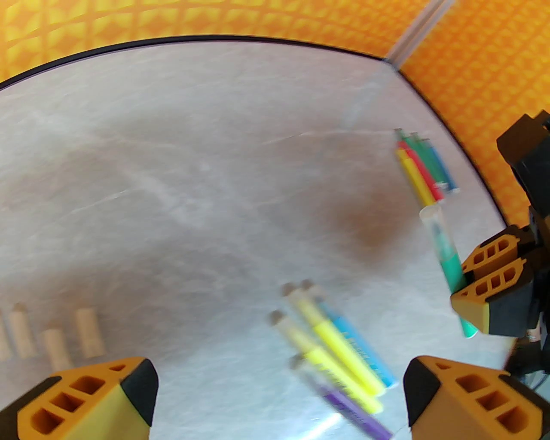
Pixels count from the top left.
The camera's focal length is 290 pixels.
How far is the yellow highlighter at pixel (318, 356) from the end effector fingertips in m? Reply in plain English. The yellow highlighter at pixel (318, 356) lies roughly 0.14 meters from the fingertips.
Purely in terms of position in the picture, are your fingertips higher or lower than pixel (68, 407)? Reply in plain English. In the picture, the fingertips appear higher than pixel (68, 407).
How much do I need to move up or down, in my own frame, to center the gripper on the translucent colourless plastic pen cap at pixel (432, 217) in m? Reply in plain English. In the gripper frame, the vertical correction needed to align with the translucent colourless plastic pen cap at pixel (432, 217) is 0.02 meters up.
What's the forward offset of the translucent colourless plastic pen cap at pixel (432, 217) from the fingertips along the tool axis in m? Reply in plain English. The forward offset of the translucent colourless plastic pen cap at pixel (432, 217) from the gripper's fingertips along the gripper's pointing direction is 0.08 meters.
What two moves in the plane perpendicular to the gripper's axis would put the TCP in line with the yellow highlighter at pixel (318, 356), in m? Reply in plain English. To center the yellow highlighter at pixel (318, 356) on the tool axis, the gripper moves 0.04 meters right and 0.11 meters down.
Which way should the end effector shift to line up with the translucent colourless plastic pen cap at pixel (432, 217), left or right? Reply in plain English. Horizontally, the translucent colourless plastic pen cap at pixel (432, 217) is offset from the gripper to the right.
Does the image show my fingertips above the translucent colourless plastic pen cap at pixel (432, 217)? No.
